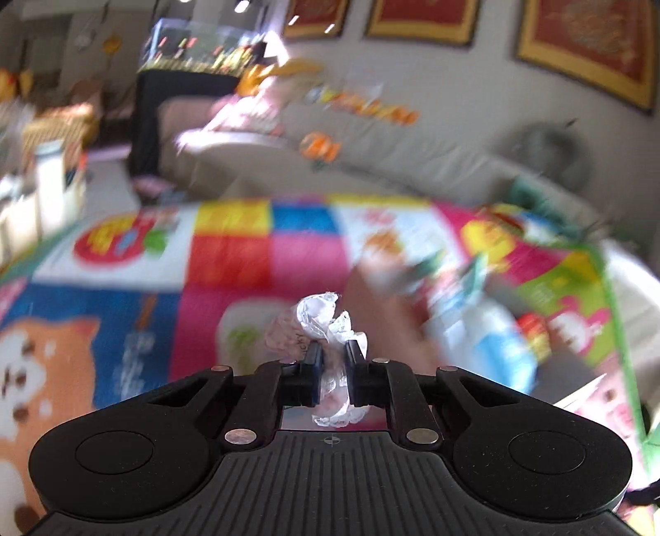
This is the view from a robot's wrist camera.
(1) Between the surface at [218, 262] and the crumpled white plastic wrapper at [320, 313], what's closest to the camera? Reply in plain English.
Solution: Going with the crumpled white plastic wrapper at [320, 313].
(2) What's the distance to the surface at [551, 104] from the camera position? Reply in plain English.
Solution: It's 89.0 cm away.
(3) How far is the surface at [358, 205] beyond the surface at [187, 454] as seen from the camera? Reply in plain English.
Solution: The surface at [358, 205] is farther by 44.1 cm.
(4) Depth reading at the surface at [453, 152]? Reply in plain English.
Solution: Somewhere near 109.2 cm.
